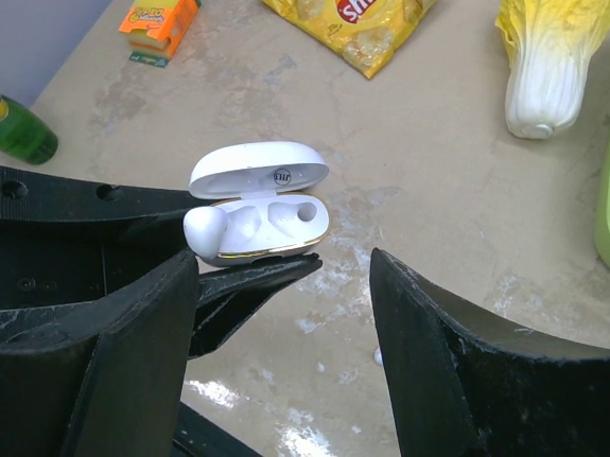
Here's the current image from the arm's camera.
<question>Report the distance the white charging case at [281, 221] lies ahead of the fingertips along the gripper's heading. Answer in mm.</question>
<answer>Around 18 mm to go.</answer>
